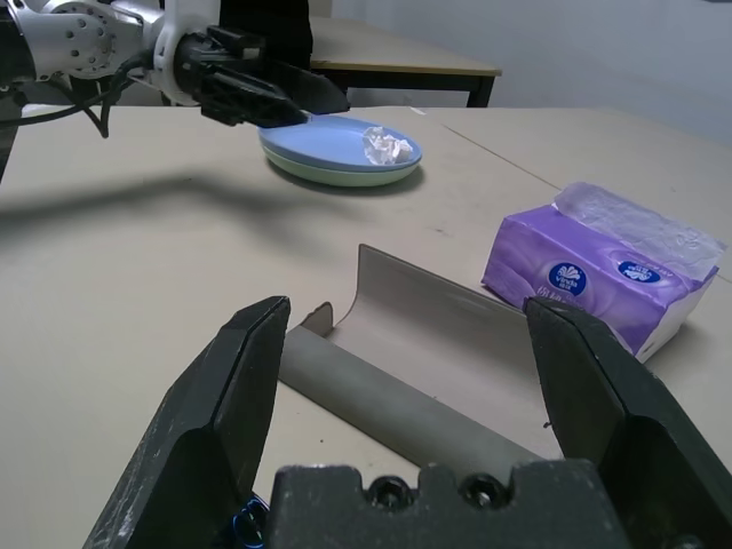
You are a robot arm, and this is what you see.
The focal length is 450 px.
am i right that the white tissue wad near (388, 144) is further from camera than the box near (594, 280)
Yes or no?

Yes

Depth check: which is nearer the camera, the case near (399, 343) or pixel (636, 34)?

case near (399, 343)

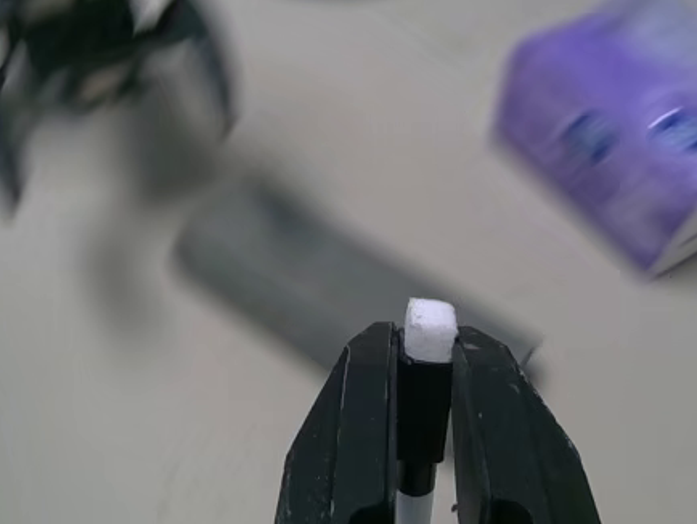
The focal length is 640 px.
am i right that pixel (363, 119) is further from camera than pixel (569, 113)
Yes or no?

Yes

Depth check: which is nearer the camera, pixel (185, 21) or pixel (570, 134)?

pixel (185, 21)

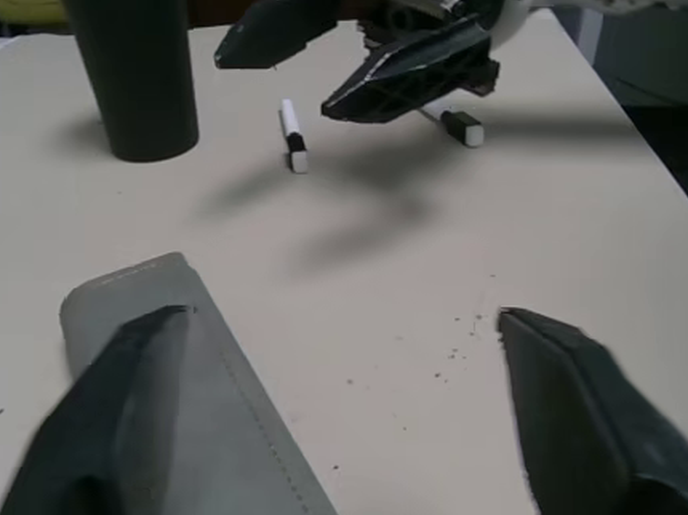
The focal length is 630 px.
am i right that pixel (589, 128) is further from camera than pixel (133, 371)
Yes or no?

Yes

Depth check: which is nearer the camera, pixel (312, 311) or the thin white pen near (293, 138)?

pixel (312, 311)

